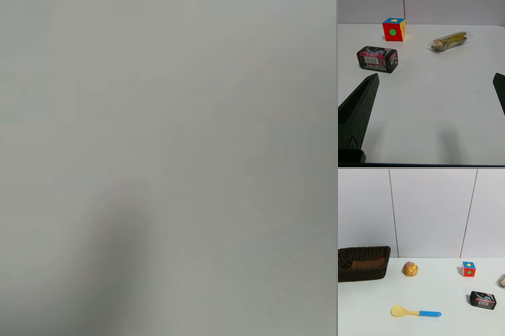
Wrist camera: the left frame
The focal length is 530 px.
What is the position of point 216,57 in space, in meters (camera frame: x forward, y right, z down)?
(0.256, 0.022, -0.053)

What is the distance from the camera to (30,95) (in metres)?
0.256

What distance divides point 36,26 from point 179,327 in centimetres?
16.1

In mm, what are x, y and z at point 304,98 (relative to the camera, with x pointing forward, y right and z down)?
(252, 62, -32)

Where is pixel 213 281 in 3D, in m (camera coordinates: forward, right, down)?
(0.238, 0.019, 0.049)

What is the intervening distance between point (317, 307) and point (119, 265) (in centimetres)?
8.6

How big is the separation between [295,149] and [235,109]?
0.032 metres

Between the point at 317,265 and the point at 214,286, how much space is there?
45 mm

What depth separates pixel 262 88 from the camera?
25.3 centimetres

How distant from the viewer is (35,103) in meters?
0.255

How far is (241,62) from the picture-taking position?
256 mm

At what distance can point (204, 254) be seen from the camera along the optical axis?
240 millimetres

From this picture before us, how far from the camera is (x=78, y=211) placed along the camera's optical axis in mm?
244

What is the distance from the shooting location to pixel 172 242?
0.241 m

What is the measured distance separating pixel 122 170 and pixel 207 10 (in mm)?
89

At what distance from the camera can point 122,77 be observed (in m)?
0.256

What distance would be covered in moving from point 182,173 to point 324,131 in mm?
66

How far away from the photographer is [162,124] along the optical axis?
0.824 ft
